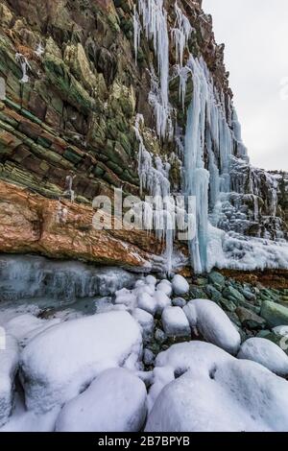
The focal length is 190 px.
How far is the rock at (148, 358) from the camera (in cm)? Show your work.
Endpoints: (147, 348), (147, 366)
Actual size ≈ 25.8 cm
Size in pixels = 366 - 348 = 18 px
Distance = focal length · actual size / size in pixels = 190 · 25.8 / 18 = 272.3 cm
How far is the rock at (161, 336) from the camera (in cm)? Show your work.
Endpoints: (155, 331), (165, 341)
Actual size ≈ 24.9 cm
Size in pixels = √((165 - 155)² + (341 - 331)²) = 14 px
Distance = focal length · actual size / size in pixels = 190 · 24.9 / 14 = 337.9 cm
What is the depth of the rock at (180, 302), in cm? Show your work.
Endpoints: (172, 302), (186, 302)
Actual size ≈ 36.2 cm
Size in pixels = 186 - 172 = 14 px
Distance = focal length · actual size / size in pixels = 190 · 36.2 / 14 = 491.3 cm
